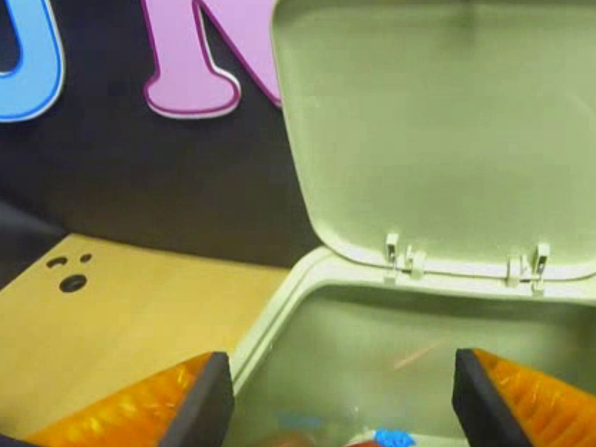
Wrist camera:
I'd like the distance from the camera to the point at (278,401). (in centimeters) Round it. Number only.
26
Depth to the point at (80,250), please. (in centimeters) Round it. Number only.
85
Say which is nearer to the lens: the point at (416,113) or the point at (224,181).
point at (416,113)
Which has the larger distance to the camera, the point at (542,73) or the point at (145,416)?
point at (542,73)
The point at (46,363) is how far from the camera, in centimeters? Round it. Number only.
59
